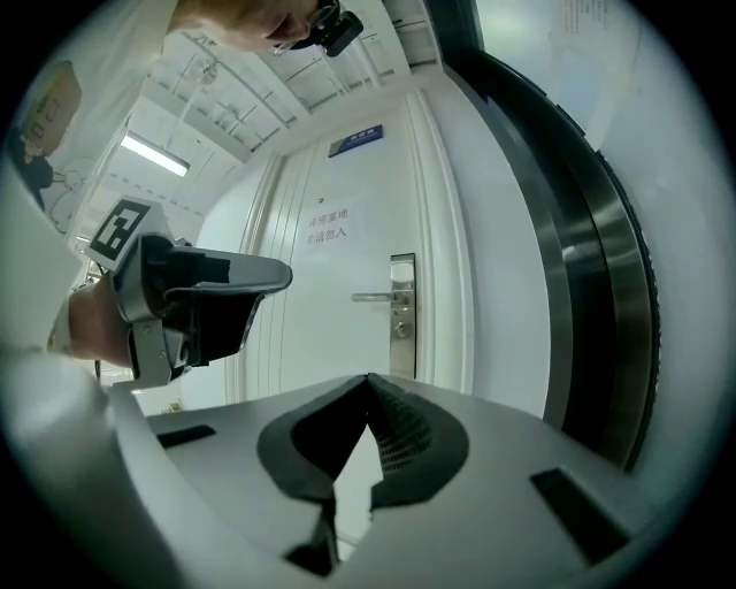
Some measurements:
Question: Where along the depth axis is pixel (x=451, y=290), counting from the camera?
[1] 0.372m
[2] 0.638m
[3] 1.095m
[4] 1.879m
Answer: 1

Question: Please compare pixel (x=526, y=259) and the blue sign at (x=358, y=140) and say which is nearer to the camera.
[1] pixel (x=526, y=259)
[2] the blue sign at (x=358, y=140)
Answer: 1

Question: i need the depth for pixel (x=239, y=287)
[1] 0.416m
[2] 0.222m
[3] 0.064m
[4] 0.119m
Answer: 4

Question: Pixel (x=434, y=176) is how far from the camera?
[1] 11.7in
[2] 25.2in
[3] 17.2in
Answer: 3

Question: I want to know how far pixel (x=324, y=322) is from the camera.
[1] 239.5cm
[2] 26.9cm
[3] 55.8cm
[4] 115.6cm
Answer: 3

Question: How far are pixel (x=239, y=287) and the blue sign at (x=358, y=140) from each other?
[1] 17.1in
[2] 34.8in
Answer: 2

